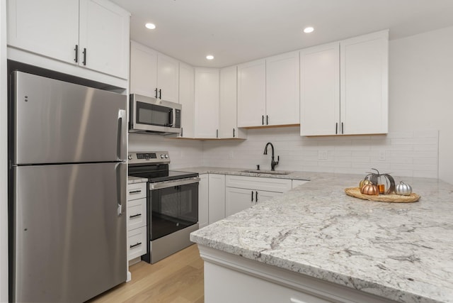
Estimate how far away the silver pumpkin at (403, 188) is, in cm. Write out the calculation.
Endpoints: (395, 190), (412, 190)
True span ≈ 9.9 cm
Span in pixels = 412 − 395 = 17 px
Focal length ≈ 240 px
Distance = focal length × true span ÷ span in pixels = 240 × 9.9 ÷ 17 = 139.8 cm
